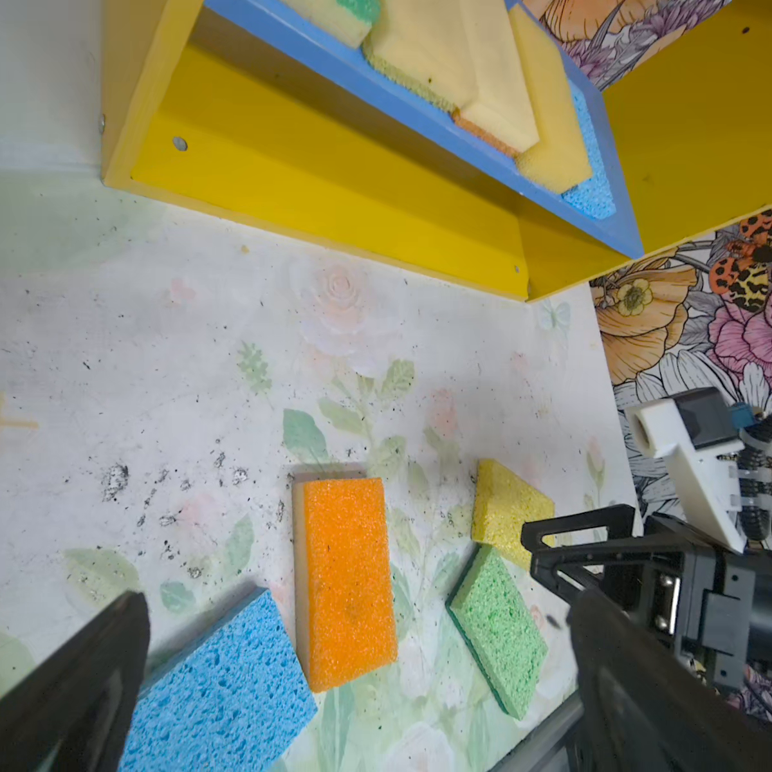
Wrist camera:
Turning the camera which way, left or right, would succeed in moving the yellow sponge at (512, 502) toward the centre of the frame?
right
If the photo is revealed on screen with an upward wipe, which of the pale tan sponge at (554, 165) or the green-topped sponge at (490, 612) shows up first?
the green-topped sponge
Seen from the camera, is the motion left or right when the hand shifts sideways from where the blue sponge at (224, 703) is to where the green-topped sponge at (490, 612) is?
right
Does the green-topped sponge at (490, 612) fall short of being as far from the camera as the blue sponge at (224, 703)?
no
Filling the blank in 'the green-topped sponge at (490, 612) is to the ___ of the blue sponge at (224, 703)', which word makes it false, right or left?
left
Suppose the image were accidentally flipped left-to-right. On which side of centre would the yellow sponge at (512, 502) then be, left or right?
left
